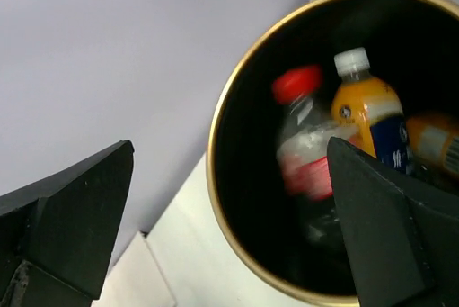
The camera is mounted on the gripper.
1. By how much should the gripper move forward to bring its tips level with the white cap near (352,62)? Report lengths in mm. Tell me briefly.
150 millimetres forward.
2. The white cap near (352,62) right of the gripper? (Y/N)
Y.
